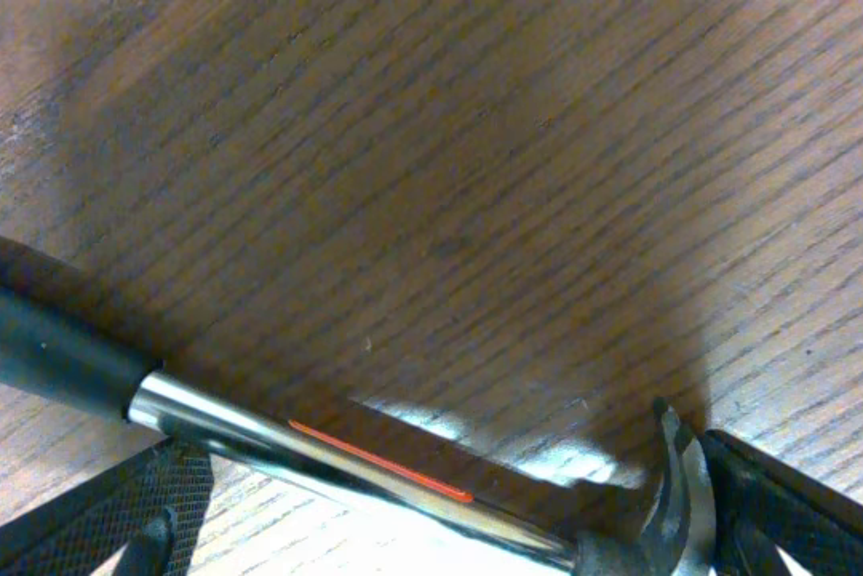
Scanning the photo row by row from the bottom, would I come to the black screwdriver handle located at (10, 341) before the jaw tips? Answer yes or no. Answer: No.
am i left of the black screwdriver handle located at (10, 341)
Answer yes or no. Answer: No.
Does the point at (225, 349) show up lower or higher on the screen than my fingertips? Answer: Higher.
